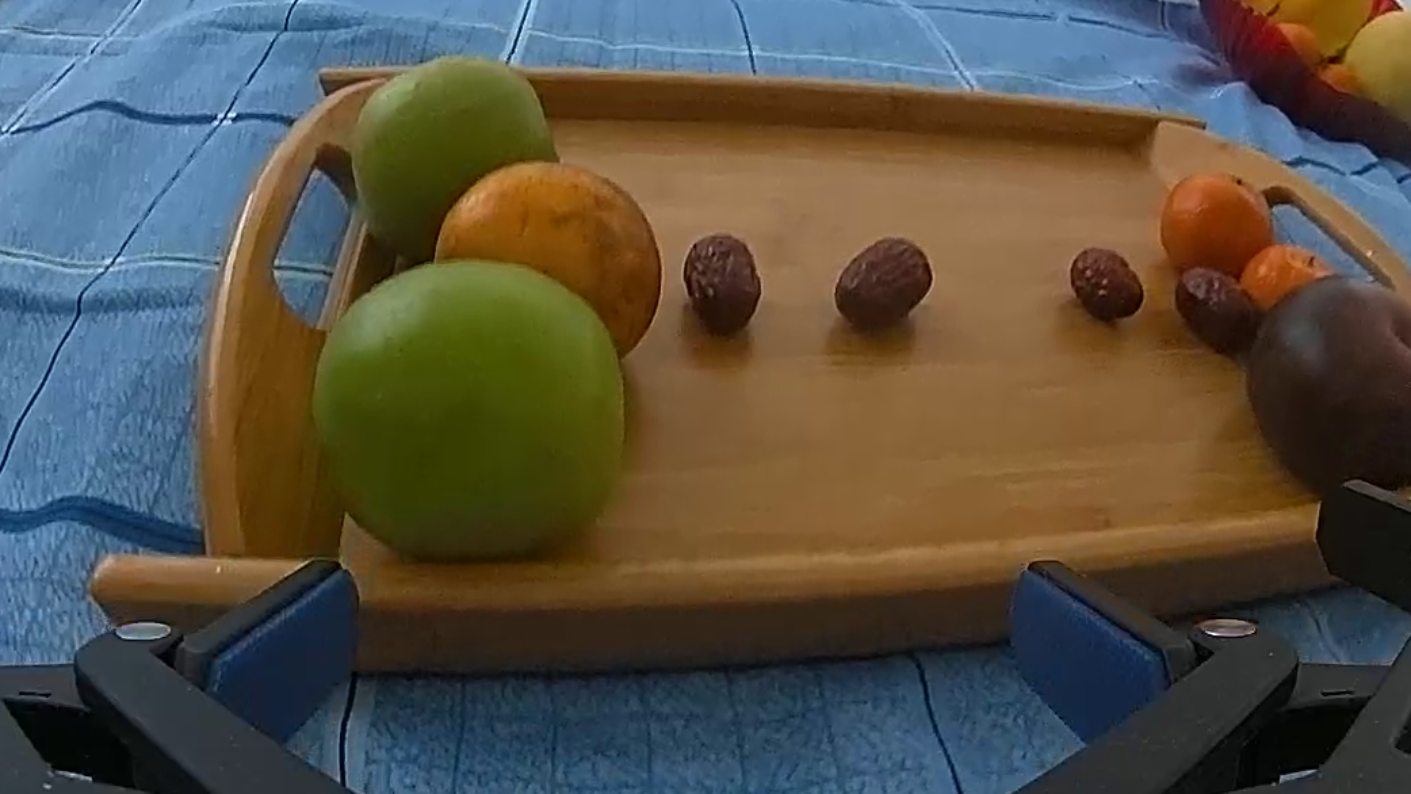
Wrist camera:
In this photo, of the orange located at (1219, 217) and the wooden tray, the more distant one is the orange.
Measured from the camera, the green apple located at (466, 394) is 16.4 cm away.
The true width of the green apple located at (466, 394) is 5.5 cm.
